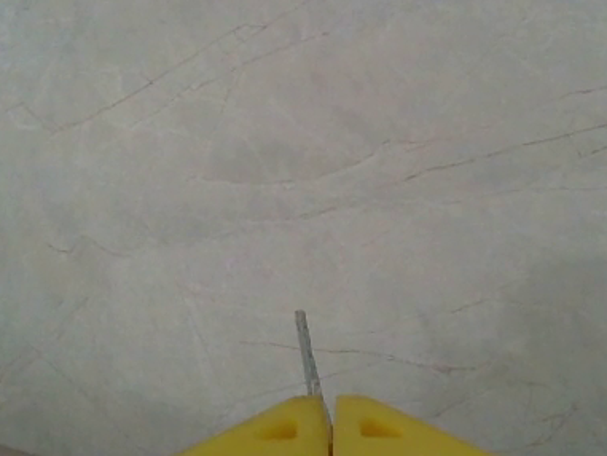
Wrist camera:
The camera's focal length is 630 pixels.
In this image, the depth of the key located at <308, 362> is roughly 6.2 inches.
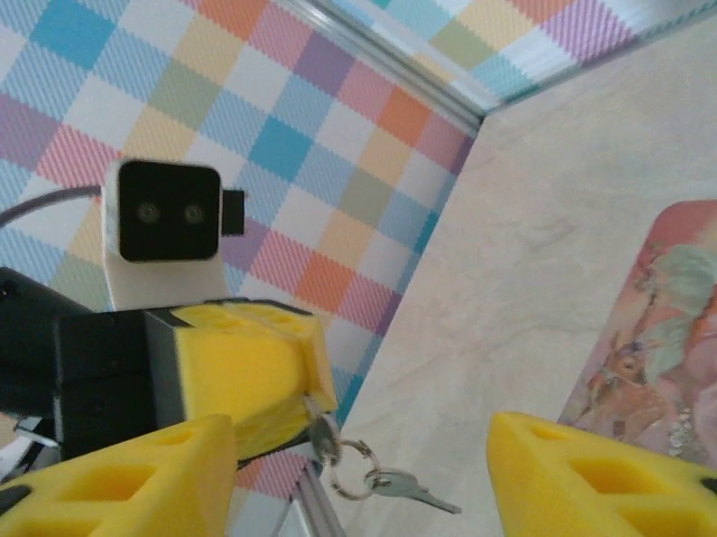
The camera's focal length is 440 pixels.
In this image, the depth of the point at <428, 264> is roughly 29.0 inches.
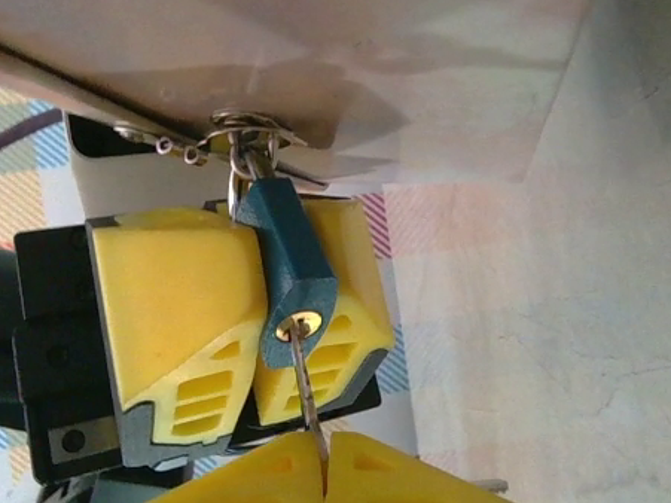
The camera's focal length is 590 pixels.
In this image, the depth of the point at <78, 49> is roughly 3.1 inches.
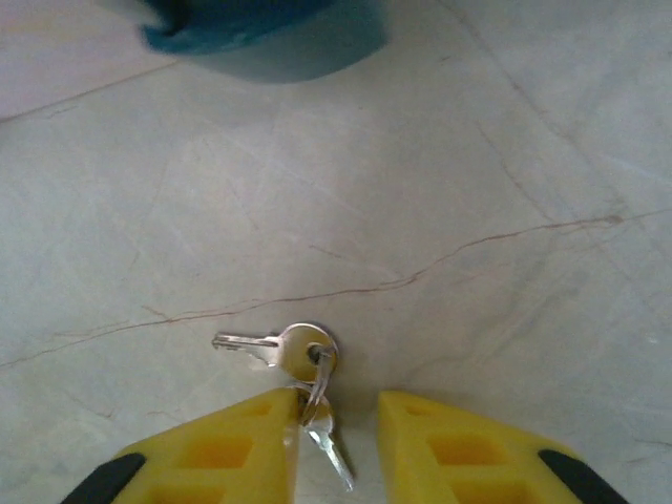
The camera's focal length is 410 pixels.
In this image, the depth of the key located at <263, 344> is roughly 3.8 inches.
